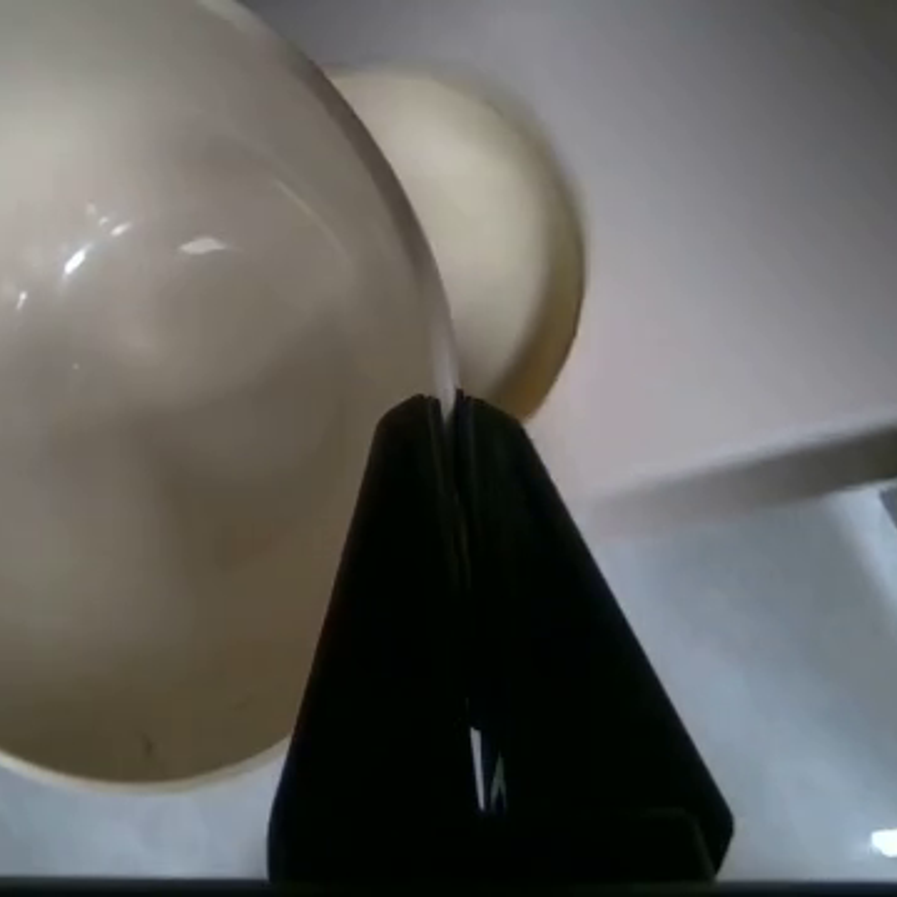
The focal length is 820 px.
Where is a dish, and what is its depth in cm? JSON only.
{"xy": [482, 213], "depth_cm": 24.8}
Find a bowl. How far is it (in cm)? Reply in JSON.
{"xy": [68, 427], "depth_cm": 18.8}
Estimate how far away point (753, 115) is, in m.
0.227
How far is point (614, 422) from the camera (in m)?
0.230
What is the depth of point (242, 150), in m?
0.165
